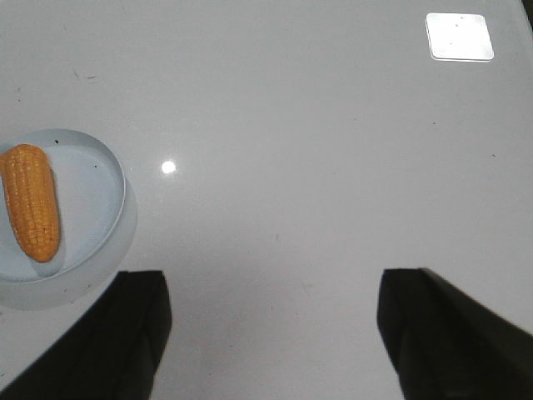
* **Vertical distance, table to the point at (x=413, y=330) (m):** 0.328
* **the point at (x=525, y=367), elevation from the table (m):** 0.343
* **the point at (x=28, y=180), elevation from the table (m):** 0.038
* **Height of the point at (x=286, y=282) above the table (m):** 0.000
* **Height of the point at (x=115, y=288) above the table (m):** 0.317
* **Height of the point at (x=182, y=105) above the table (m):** 0.000
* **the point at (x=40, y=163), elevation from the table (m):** 0.033
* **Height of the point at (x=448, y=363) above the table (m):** 0.334
